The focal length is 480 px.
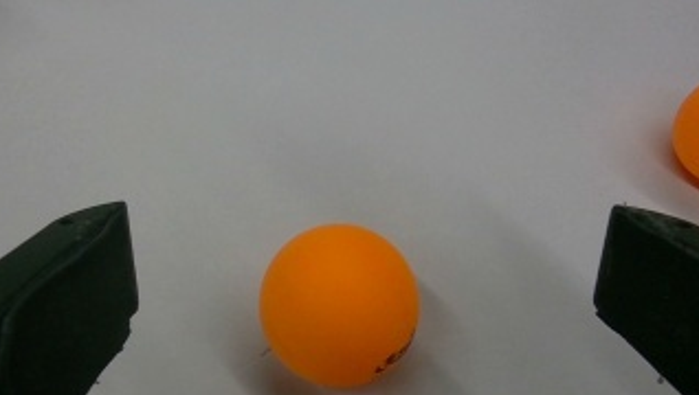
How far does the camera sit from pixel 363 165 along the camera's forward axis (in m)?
0.17

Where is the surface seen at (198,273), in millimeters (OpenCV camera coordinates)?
(-46, 23, 145)

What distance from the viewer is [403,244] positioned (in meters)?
0.15

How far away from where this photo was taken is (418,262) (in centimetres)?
15.0

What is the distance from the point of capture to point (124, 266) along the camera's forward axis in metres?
0.08

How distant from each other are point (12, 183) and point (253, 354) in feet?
0.35

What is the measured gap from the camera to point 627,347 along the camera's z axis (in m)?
0.14

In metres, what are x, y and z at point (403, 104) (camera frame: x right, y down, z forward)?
(0.020, -0.036, 0.184)

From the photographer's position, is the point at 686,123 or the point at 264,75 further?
the point at 264,75

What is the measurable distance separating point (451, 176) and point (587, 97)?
0.07 meters

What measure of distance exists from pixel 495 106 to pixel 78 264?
0.16 m

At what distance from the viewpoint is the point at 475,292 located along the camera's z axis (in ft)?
0.48

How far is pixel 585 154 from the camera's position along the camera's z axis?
17.5 centimetres

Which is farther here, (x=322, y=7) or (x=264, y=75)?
(x=322, y=7)

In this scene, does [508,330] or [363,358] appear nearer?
[363,358]

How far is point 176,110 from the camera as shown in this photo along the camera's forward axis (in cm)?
17.8

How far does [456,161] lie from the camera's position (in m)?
0.17

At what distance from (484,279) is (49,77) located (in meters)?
0.18

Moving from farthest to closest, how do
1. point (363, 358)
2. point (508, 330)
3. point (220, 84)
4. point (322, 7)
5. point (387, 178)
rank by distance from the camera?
1. point (322, 7)
2. point (220, 84)
3. point (387, 178)
4. point (508, 330)
5. point (363, 358)

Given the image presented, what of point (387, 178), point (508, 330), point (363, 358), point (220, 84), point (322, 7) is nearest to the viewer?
point (363, 358)

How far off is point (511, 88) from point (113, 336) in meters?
0.17

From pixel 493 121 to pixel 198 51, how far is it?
0.401 feet

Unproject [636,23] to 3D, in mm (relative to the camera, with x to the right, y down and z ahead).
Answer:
(125, -77, 213)
